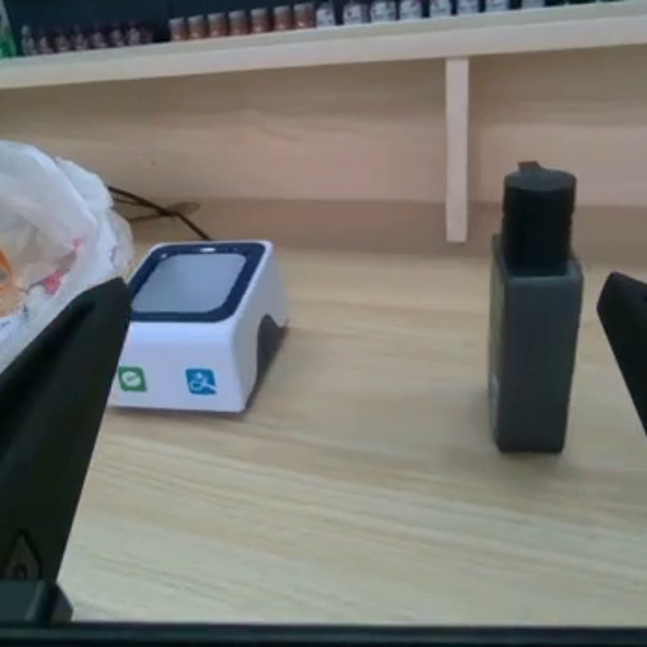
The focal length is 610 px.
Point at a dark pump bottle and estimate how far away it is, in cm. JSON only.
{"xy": [534, 264], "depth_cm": 27.3}
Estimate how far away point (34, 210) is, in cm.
56.1
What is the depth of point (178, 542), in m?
0.293
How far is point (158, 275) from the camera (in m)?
0.401
